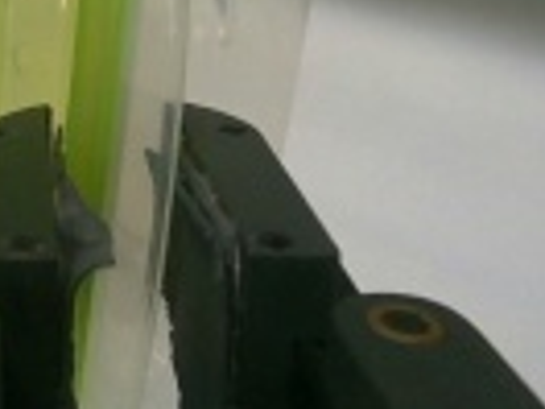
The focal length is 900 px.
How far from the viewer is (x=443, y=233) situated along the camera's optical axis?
0.752 feet

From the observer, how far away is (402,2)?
0.268m

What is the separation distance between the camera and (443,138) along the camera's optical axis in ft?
0.793

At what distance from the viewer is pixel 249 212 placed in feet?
0.273

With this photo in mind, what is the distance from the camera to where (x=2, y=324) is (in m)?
0.072

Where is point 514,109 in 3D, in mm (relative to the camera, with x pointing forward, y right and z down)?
(239, 56, -24)

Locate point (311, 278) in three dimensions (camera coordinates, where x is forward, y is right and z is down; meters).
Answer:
(0.077, 0.003, 0.006)

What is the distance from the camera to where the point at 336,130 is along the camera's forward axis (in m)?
0.253

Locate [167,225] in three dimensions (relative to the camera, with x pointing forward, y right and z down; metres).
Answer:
(0.096, -0.011, 0.002)

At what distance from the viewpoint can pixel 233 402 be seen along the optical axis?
7.9 cm

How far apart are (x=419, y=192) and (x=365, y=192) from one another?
0.042ft

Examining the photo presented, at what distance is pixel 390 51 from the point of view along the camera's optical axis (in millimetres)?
260

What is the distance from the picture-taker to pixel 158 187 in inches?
3.75
